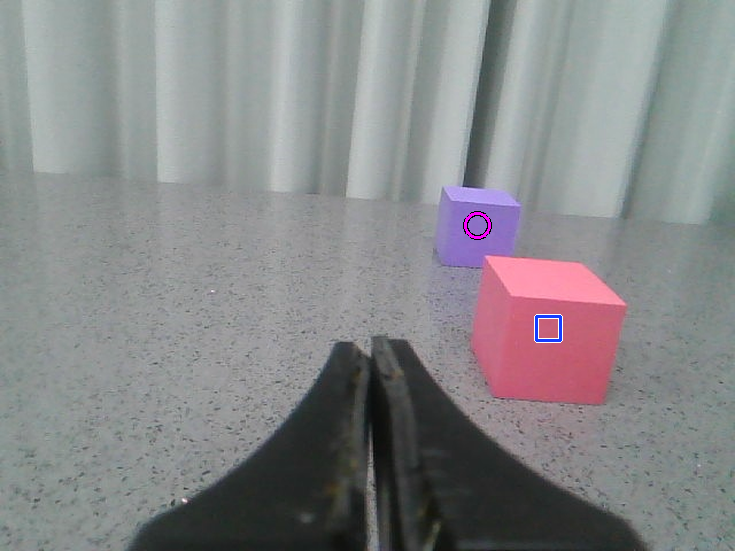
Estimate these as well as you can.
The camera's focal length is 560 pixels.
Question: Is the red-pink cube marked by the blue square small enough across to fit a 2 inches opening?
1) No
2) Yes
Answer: 1

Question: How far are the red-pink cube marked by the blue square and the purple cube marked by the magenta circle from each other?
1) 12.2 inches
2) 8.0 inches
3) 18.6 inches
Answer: 2

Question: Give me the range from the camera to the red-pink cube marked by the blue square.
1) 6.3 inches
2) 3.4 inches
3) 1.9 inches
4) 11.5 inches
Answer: 4

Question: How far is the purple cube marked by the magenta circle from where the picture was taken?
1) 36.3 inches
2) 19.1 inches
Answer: 2

